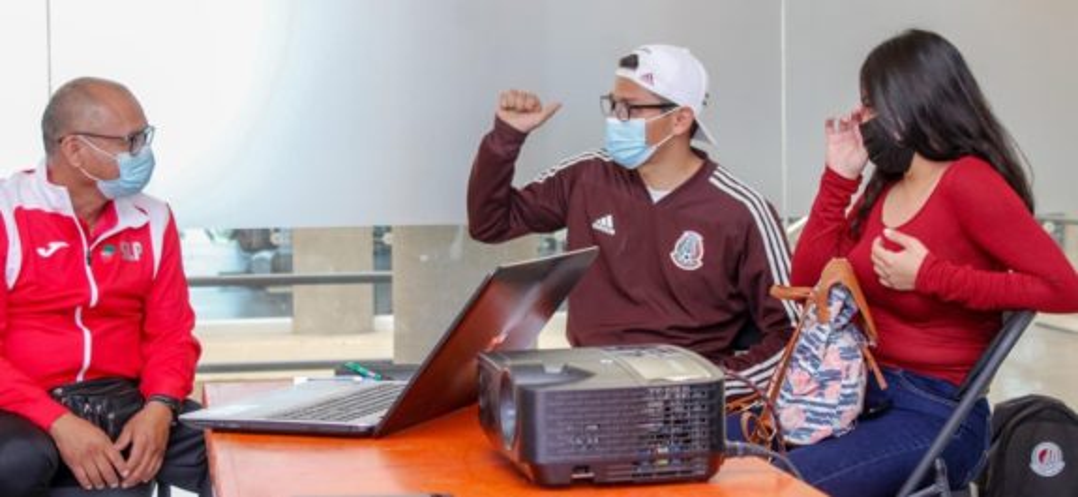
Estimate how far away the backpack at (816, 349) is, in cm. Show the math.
Endpoints: (851, 265), (743, 439)
True size ≈ 37.8 cm
Apparent size = √((851 − 743)² + (439 − 265)²) = 205 px
Focal length ≈ 1510 px
Depth = focal length × true size ÷ apparent size = 1510 × 37.8 ÷ 205 = 278.4 cm
